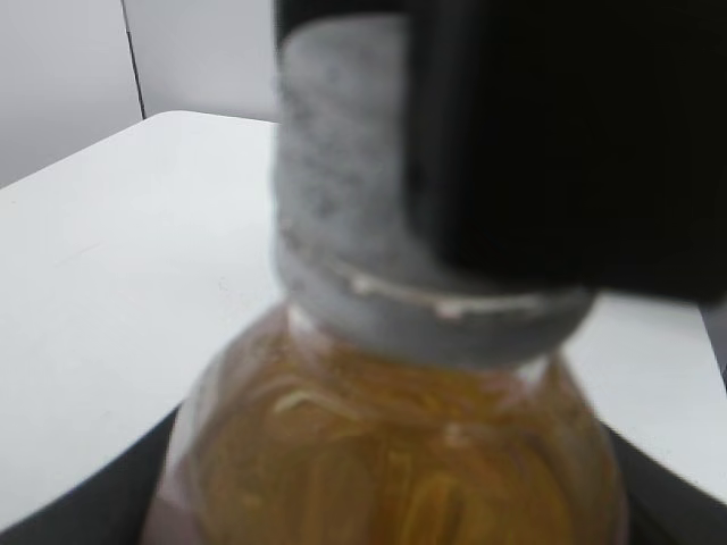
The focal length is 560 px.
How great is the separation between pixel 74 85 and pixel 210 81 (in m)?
0.155

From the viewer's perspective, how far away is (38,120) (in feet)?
2.091

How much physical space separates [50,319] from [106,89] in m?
0.464

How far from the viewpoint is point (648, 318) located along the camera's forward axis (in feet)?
1.089

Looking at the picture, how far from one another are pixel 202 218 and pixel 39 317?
14.7cm

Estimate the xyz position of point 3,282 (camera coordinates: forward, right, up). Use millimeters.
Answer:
(364, -232, -18)

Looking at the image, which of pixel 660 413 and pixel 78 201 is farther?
pixel 78 201

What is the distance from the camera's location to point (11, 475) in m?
0.234

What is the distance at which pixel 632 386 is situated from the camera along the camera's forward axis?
0.930ft

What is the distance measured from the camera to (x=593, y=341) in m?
0.314

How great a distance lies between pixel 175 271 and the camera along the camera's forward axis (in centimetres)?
38.0

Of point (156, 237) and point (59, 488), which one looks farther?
point (156, 237)

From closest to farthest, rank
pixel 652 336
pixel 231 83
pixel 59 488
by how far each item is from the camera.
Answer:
pixel 59 488
pixel 652 336
pixel 231 83

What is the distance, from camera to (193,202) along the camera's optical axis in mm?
472

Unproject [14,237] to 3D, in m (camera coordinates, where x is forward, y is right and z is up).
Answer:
(0.415, -0.257, 0.012)

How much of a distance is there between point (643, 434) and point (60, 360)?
29.3 centimetres

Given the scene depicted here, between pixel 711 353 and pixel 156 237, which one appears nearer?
pixel 711 353

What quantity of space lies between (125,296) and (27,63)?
40.7cm

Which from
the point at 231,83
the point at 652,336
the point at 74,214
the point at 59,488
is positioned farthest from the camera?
the point at 231,83

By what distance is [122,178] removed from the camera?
0.515 meters

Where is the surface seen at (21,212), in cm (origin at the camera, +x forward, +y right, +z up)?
(45.1, -27.4, 3.3)

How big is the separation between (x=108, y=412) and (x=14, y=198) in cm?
29.7

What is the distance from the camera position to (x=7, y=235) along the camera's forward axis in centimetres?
41.8
